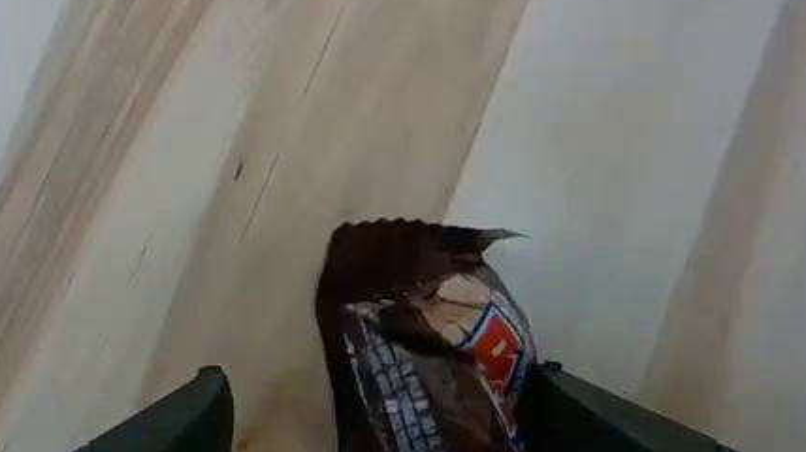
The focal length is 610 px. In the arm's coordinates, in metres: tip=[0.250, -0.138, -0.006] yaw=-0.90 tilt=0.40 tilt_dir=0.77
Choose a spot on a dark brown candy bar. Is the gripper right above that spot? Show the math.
Dark brown candy bar: pixel (445, 434)
Spot straight below the gripper: (383, 392)
Error right in the image ≈ 0.009 m
Error up in the image ≈ -0.006 m
Image right, in the arm's axes = (cos(yaw), sin(yaw)) = (cos(-0.90), sin(-0.90)) = (0.622, -0.783)
Image up, in the arm's axes = (-sin(yaw), cos(yaw)) = (0.783, 0.622)
Move = error right * image right + error up * image up = 0.009 * (0.622, -0.783) + (-0.006) * (0.783, 0.622) = (0.001, -0.011) m
New position = tip + move = (0.250, -0.138) + (0.001, -0.011) = (0.251, -0.149) m
Distance to move = sqrt(0.001^2 + (-0.011)^2) = 0.011 m
Lined up (within 0.02 m)? 0.011 < 0.02, so yes
